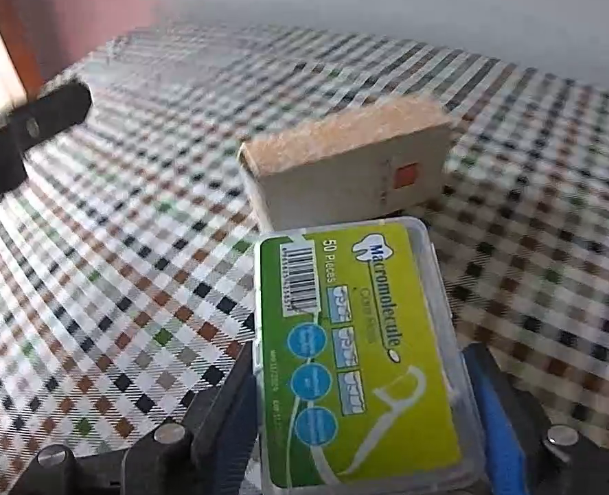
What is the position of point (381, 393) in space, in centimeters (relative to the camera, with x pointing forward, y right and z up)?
(10.4, 1.9, -3.7)

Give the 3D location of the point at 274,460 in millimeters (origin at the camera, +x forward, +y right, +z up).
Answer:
(99, -9, -54)

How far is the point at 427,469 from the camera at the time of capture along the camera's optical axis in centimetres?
9.1

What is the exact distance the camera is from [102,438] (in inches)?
5.36

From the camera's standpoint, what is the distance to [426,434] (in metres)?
0.097

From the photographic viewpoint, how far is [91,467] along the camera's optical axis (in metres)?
0.075

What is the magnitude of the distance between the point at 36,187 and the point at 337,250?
10.15 inches

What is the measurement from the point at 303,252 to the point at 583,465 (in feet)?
0.321

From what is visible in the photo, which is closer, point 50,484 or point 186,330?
point 50,484

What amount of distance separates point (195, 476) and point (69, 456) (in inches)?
1.15

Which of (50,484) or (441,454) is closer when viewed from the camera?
(50,484)

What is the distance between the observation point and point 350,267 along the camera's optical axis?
12.8 centimetres

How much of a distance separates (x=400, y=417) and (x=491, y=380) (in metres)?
0.025

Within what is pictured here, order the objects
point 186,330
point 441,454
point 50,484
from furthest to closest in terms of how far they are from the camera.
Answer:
point 186,330 → point 441,454 → point 50,484

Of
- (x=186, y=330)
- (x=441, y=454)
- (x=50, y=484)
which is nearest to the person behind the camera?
(x=50, y=484)

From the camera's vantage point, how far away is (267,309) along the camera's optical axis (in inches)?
4.85

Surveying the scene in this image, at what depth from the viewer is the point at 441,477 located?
0.090 m

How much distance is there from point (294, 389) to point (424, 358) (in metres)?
0.035

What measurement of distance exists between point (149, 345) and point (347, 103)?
184 mm

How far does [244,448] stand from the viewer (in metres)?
0.097

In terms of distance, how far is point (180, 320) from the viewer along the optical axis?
0.166m

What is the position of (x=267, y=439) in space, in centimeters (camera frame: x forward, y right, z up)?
(10.3, -1.1, -4.9)
